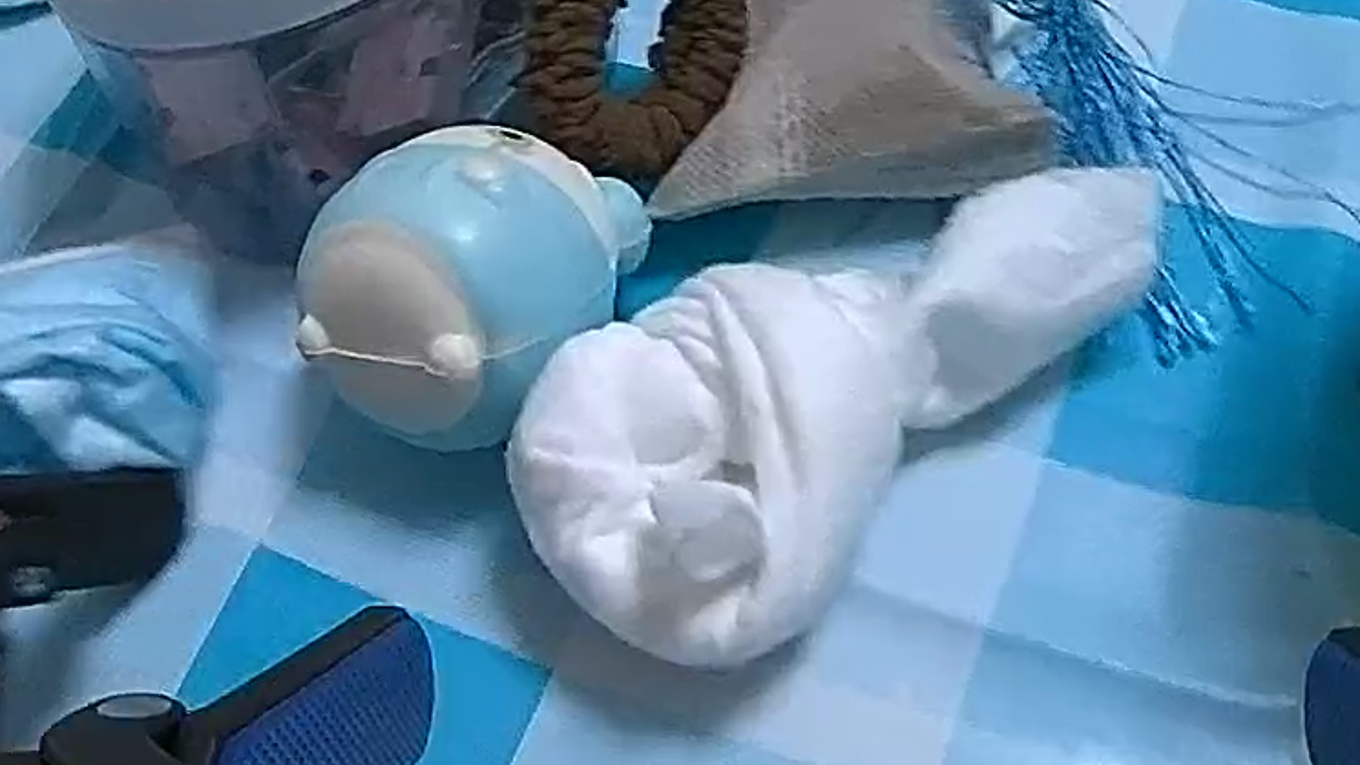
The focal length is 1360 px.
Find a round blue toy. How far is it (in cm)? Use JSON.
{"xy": [468, 245], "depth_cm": 17.5}
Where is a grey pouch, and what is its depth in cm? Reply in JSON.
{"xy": [864, 88], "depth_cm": 21.3}
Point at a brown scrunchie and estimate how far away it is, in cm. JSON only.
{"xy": [630, 139], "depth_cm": 21.2}
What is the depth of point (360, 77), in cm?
19.5
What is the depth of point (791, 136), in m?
0.213
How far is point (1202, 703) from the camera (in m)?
0.181
